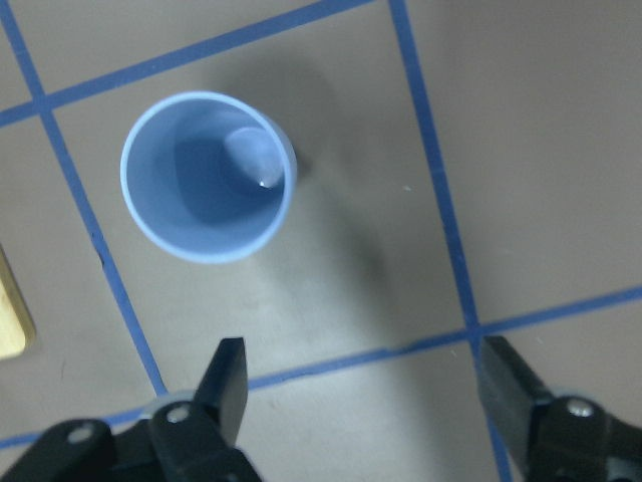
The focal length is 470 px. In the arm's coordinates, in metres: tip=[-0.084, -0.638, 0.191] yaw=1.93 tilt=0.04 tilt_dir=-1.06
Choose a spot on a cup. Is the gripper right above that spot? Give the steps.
Cup: pixel (208, 166)
Spot straight below the gripper: (360, 244)
Error right in the image ≈ -0.098 m
Error up in the image ≈ 0.056 m
Image right, in the arm's axes = (cos(yaw), sin(yaw)) = (cos(1.93), sin(1.93)) = (-0.352, 0.936)
Image up, in the arm's axes = (-sin(yaw), cos(yaw)) = (-0.936, -0.352)
Move = error right * image right + error up * image up = -0.098 * (-0.352, 0.936) + 0.056 * (-0.936, -0.352) = (-0.018, -0.111) m
New position = tip + move = (-0.084, -0.638) + (-0.018, -0.111) = (-0.102, -0.749) m
Distance to move = sqrt((-0.018)^2 + (-0.111)^2) = 0.112 m
Lined up (within 0.02 m)? 0.112 >= 0.02, so no
